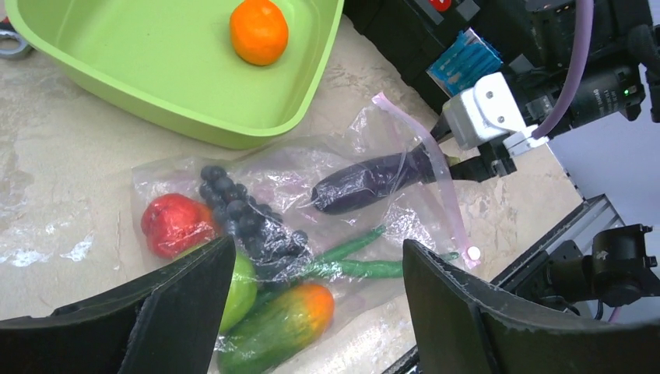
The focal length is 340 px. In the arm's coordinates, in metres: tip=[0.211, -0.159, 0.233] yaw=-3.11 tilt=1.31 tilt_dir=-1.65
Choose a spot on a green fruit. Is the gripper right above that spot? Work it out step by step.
Green fruit: pixel (241, 296)
Where the gripper would land: (249, 294)
Gap right in the image ≈ -0.007 m
Gap up in the image ≈ -0.003 m
Image right, in the arm's axes = (cos(yaw), sin(yaw)) = (cos(-3.11), sin(-3.11)) = (-1.000, -0.032)
Image up, in the arm's axes = (-sin(yaw), cos(yaw)) = (0.032, -1.000)
Move = gap right * image right + gap up * image up = -0.007 * (-1.000, -0.032) + (-0.003) * (0.032, -1.000) = (0.007, 0.003) m
Target = tip + move = (0.211, -0.159) + (0.007, 0.003) = (0.218, -0.156) m
Distance to move = sqrt(0.007^2 + 0.003^2) = 0.008 m
Lined up (within 0.02 m)? 0.008 < 0.02, so yes
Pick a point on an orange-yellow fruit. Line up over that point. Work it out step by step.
Orange-yellow fruit: pixel (258, 22)
Where the gripper would land: (249, 294)
Gap right in the image ≈ -0.027 m, after correcting for the viewing angle (in raw pixels, the point is right of the landing spot)
Gap up in the image ≈ 0.321 m
Image right, in the arm's axes = (cos(yaw), sin(yaw)) = (cos(-3.11), sin(-3.11)) = (-1.000, -0.032)
Image up, in the arm's axes = (-sin(yaw), cos(yaw)) = (0.032, -1.000)
Move = gap right * image right + gap up * image up = -0.027 * (-1.000, -0.032) + 0.321 * (0.032, -1.000) = (0.037, -0.320) m
Target = tip + move = (0.211, -0.159) + (0.037, -0.320) = (0.248, -0.479) m
Distance to move = sqrt(0.037^2 + (-0.320)^2) = 0.322 m
Lined up before moving (within 0.02 m)? 0.322 >= 0.02, so no
